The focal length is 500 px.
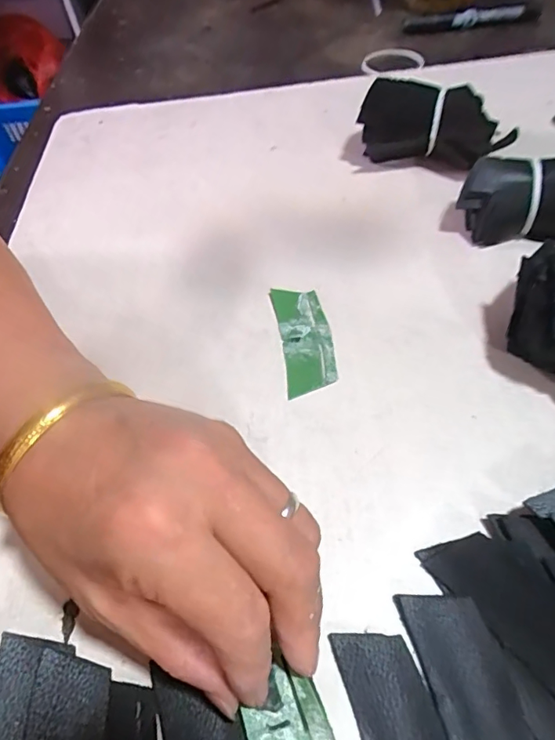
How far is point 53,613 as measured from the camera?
203 millimetres

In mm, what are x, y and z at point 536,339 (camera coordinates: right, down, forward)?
(116, -14, 227)

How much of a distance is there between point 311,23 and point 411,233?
0.374m

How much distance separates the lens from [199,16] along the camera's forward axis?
1.960 feet

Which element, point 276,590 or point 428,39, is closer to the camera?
point 276,590

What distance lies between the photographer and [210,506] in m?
0.149

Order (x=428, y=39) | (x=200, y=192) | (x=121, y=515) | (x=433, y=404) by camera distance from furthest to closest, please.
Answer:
(x=428, y=39) > (x=200, y=192) > (x=433, y=404) > (x=121, y=515)

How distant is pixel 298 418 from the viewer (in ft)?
0.818

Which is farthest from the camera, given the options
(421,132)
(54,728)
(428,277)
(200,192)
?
(200,192)

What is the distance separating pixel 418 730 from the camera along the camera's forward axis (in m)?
0.170

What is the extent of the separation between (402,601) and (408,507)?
0.039 metres

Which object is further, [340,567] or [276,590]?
[340,567]

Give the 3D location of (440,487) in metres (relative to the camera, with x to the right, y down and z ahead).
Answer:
(0.072, 0.052, 0.222)

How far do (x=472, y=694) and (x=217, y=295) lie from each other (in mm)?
235

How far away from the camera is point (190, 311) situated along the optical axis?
300mm

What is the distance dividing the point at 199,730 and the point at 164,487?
0.095 metres

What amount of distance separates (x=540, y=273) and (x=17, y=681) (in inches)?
10.77

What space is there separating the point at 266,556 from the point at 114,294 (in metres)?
0.217

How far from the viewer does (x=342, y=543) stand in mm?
211

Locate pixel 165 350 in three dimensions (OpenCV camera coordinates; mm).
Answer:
(-64, -11, 285)

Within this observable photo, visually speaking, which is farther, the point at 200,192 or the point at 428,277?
the point at 200,192

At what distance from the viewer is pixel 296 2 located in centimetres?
59.0

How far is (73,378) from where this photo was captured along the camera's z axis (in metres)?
0.199
